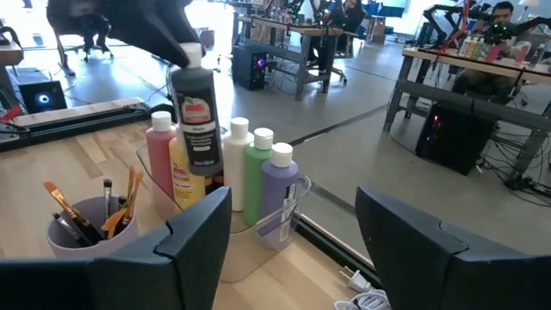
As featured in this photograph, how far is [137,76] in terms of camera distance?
3.596 metres

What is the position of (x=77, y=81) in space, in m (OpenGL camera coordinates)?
(-2.299, 0.846, -3.237)

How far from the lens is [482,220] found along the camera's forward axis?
1852 millimetres

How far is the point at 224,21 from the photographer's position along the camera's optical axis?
471.2 centimetres

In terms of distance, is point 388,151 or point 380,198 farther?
point 388,151

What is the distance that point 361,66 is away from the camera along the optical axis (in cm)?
511.6

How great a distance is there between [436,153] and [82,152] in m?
2.643

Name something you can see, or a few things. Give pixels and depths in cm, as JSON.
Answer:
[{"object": "black paint bottle", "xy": [196, 121], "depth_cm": 31.8}]

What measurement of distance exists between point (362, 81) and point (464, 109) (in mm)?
2378

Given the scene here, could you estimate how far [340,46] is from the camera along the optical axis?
369.4 cm

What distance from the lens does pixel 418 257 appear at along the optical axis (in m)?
0.069

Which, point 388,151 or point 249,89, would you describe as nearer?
point 388,151

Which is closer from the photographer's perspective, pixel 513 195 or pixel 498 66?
pixel 498 66

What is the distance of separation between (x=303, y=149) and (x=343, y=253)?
2058 mm

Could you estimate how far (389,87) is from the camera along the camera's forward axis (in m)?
4.294

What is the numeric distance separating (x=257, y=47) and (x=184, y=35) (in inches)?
132.87

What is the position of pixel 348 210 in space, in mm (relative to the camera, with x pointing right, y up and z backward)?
(486, -370, -1827)

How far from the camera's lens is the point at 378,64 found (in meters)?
5.053
